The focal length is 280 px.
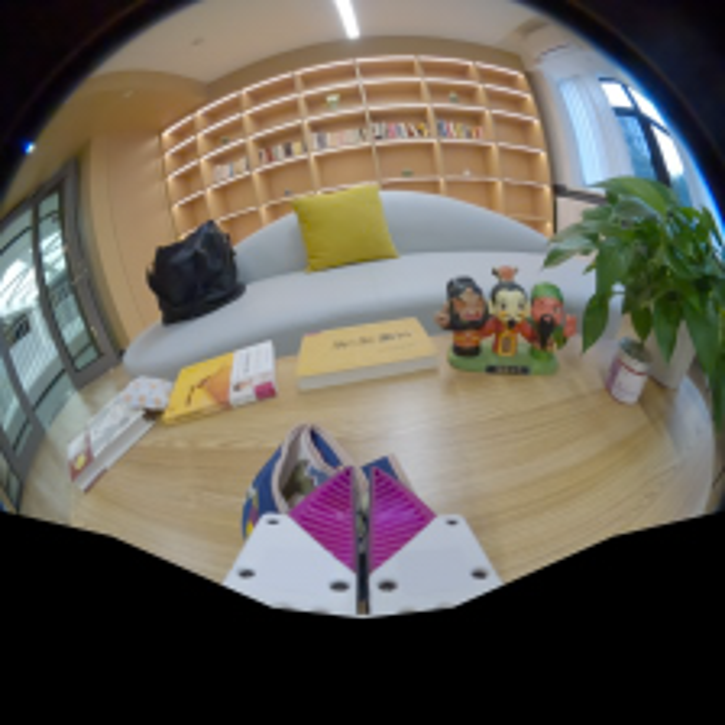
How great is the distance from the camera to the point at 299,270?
1247 mm

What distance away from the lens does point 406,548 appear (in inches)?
3.12

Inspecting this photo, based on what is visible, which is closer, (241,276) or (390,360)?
(390,360)

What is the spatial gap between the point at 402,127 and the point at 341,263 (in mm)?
1947

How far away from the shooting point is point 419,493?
245mm

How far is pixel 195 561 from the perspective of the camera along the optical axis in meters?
0.188

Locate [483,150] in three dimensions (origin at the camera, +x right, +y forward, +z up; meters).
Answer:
(1.195, 1.999, 2.082)

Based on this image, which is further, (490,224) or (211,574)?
(490,224)

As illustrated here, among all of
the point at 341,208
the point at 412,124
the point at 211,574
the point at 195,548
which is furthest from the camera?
the point at 412,124

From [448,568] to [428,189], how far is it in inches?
110.23

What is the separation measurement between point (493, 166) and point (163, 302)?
2848mm

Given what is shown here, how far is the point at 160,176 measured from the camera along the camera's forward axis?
5.920ft

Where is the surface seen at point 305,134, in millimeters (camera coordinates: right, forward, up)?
(-511, 1873, 2033)

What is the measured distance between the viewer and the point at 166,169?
5.974ft

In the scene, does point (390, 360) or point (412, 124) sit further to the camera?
point (412, 124)

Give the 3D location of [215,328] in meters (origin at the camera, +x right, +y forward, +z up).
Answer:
(-0.478, 0.826, 0.106)

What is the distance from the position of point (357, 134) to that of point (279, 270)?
183.5 cm

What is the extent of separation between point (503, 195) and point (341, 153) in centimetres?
158.1

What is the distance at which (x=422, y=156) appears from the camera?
2087 millimetres

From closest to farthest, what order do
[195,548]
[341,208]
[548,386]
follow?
[195,548], [548,386], [341,208]

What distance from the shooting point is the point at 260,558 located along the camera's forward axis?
7.0 cm

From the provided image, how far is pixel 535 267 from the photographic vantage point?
36.21 inches

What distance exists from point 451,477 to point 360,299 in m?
0.650
